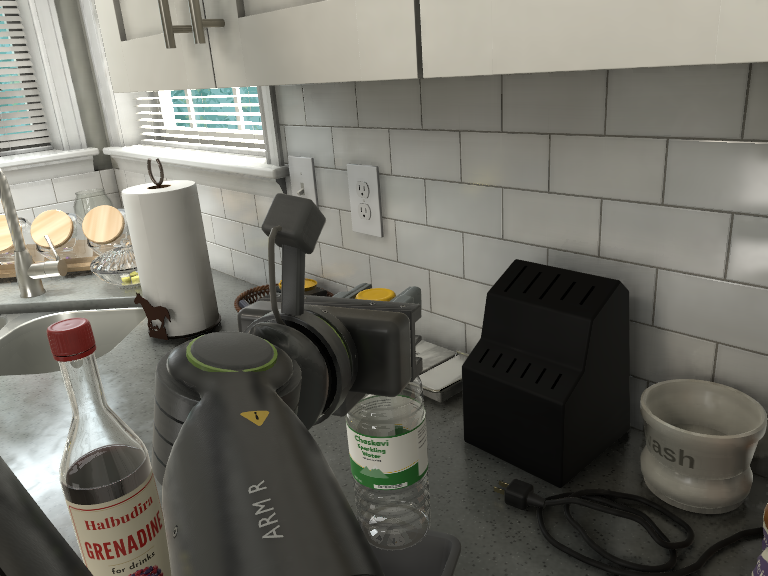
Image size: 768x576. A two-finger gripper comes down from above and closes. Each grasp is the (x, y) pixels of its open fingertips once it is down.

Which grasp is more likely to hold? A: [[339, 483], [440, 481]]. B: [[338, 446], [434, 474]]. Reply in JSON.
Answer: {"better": "B", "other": "slips"}

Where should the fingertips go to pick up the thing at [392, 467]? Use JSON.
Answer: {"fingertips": [[340, 465], [437, 459]]}

